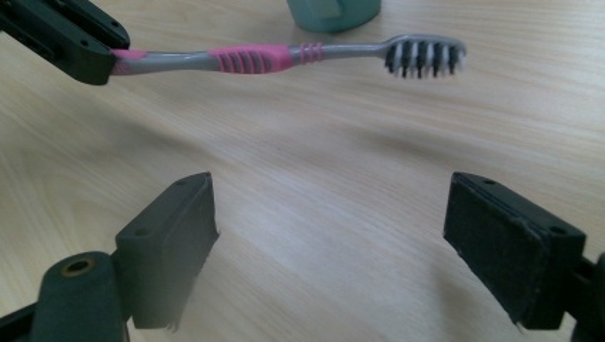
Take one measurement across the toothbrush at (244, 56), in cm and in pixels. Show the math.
Physical size ~ 15.9 cm
Endpoints: (116, 56), (464, 56)
Size in pixels = 464 - 116 = 348 px
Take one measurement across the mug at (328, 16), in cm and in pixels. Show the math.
Physical size ~ 5.8 cm
Endpoints: (293, 16), (374, 16)
Size in pixels = 374 - 293 = 81 px
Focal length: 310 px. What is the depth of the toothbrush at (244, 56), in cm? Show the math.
Depth = focal length * physical size / size in pixels = 310 * 15.9 / 348 = 14.2 cm
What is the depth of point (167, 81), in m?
0.229
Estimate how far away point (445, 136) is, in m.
0.149
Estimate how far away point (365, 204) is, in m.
0.136
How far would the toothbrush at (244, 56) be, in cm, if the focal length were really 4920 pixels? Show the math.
Depth = focal length * physical size / size in pixels = 4920 * 15.9 / 348 = 224.8 cm
